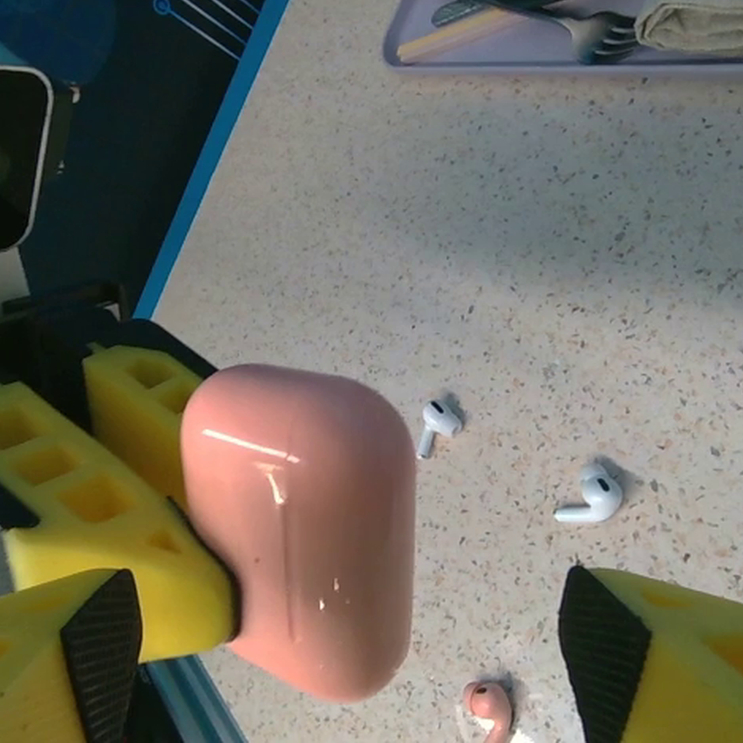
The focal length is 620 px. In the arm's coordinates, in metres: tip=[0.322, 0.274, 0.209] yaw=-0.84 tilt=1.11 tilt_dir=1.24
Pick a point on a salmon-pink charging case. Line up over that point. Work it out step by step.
Salmon-pink charging case: pixel (298, 458)
Going straight down, the gripper lands at: (368, 600)
Offset right in the image ≈ 0.001 m
Offset up in the image ≈ 0.019 m
Image right, in the arm's axes = (cos(yaw), sin(yaw)) = (cos(-0.84), sin(-0.84)) = (0.667, -0.745)
Image up, in the arm's axes = (-sin(yaw), cos(yaw)) = (0.745, 0.667)
Move = offset right * image right + offset up * image up = 0.001 * (0.667, -0.745) + 0.019 * (0.745, 0.667) = (0.015, 0.012) m
New position = tip + move = (0.322, 0.274) + (0.015, 0.012) = (0.337, 0.286) m
Length of the move = sqrt(0.015^2 + 0.012^2) = 0.019 m
Lined up to begin with (within 0.02 m)? 0.019 < 0.02, so yes
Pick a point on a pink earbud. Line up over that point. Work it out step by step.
Pink earbud: pixel (485, 699)
Going straight down, the gripper lands at: (368, 600)
Offset right in the image ≈ -0.101 m (measured in the arm's xy plane; from this camera angle, the point appears right of the landing spot)
Offset up in the image ≈ -0.025 m
Image right, in the arm's axes = (cos(yaw), sin(yaw)) = (cos(-0.84), sin(-0.84)) = (0.667, -0.745)
Image up, in the arm's axes = (-sin(yaw), cos(yaw)) = (0.745, 0.667)
Move = offset right * image right + offset up * image up = -0.101 * (0.667, -0.745) + (-0.025) * (0.745, 0.667) = (-0.086, 0.059) m
New position = tip + move = (0.322, 0.274) + (-0.086, 0.059) = (0.236, 0.333) m
Length of the move = sqrt((-0.086)^2 + 0.059^2) = 0.104 m
Lined up to begin with (within 0.02 m)? 0.104 >= 0.02, so no
